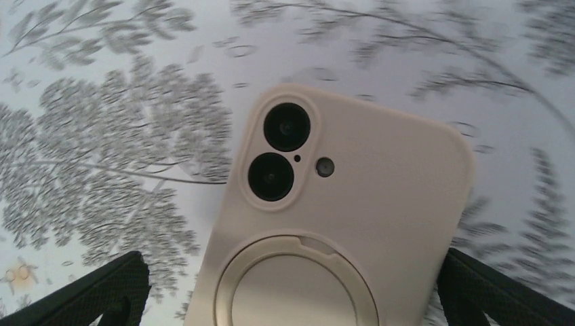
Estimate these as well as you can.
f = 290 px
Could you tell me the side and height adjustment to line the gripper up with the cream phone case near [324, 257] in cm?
1.0 centimetres right, 0.4 centimetres up
